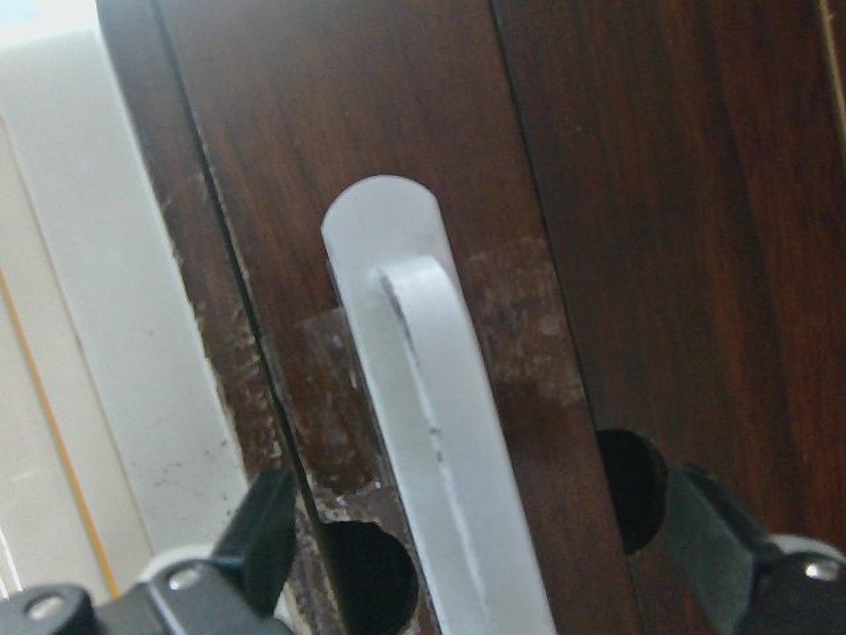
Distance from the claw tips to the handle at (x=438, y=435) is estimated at 3.6 cm.
